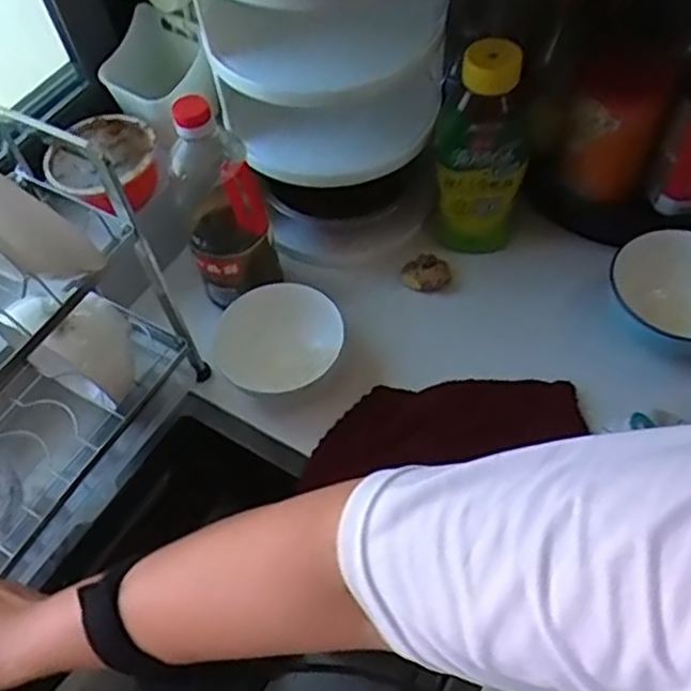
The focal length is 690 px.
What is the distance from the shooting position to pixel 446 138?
0.677 metres

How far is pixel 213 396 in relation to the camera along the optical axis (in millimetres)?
724

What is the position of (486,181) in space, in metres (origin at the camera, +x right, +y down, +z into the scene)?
(0.144, -0.168, 0.708)

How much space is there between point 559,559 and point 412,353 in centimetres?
56.3

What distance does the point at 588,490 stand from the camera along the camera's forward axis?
0.836 feet

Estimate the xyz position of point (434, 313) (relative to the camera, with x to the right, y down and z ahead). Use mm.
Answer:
(99, -35, 768)

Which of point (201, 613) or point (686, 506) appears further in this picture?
point (201, 613)

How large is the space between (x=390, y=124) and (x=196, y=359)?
31.1 cm

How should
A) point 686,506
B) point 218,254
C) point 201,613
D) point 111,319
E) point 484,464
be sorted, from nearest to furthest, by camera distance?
point 686,506, point 484,464, point 201,613, point 111,319, point 218,254

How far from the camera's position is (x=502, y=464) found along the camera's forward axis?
11.64 inches

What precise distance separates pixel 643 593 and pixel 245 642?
217 mm

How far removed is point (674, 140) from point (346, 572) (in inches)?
21.82

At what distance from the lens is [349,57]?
2.100 ft

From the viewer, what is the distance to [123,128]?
2.421 ft

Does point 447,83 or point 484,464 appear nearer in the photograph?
point 484,464

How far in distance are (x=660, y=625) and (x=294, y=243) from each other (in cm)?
61.2

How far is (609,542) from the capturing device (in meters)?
0.234

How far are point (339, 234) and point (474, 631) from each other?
0.629m

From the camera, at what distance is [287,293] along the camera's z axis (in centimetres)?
70.3

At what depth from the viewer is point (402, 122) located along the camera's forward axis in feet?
2.267

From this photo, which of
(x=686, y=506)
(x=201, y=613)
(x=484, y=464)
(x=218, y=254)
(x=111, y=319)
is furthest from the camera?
(x=218, y=254)

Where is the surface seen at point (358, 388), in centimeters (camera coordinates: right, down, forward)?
(1.4, 4.5, 71.7)

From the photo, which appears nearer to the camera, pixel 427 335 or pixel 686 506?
pixel 686 506
